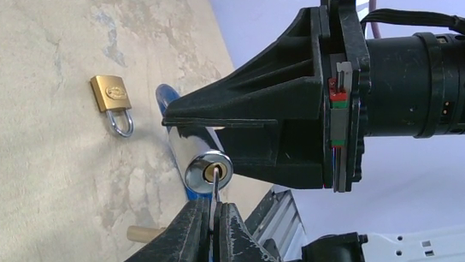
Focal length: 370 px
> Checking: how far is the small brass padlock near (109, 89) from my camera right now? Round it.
33 cm.
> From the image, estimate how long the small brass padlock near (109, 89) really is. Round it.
6 cm.
